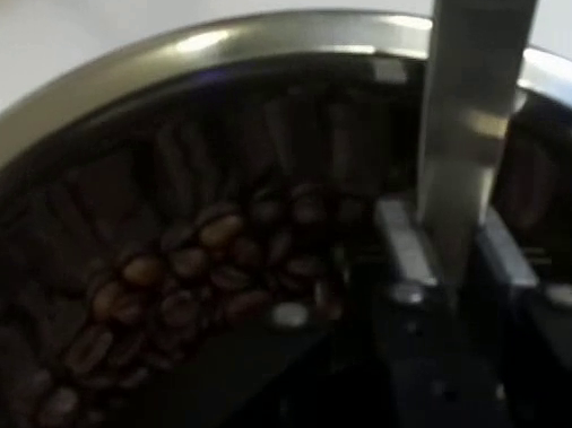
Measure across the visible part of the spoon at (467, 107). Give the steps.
Physical span ~ 1.5 cm
Edge pixels: (423, 100), (511, 115)
Span in pixels = sqrt((511 - 423)**2 + (115 - 100)**2) = 89 px
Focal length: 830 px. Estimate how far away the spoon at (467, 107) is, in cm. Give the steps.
Depth = focal length * physical span / span in pixels = 830 * 1.5 / 89 = 14.0 cm
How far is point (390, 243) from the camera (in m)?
0.151
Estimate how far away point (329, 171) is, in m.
0.192
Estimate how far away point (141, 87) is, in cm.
17.0
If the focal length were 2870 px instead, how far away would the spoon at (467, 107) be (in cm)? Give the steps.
Depth = focal length * physical span / span in pixels = 2870 * 1.5 / 89 = 48.4 cm
